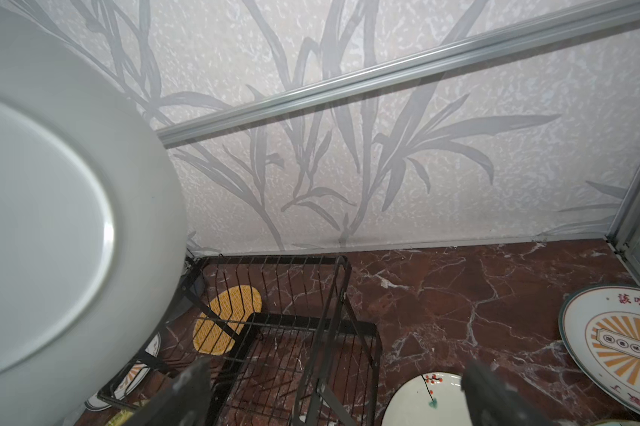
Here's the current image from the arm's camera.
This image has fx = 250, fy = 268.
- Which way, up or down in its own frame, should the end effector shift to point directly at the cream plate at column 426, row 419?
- The gripper should go down.
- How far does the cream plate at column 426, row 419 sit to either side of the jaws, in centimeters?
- 14 centimeters right, roughly.
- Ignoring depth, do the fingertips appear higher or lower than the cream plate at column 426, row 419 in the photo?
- In the photo, the fingertips appear higher than the cream plate at column 426, row 419.
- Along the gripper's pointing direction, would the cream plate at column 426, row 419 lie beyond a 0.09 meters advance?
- yes
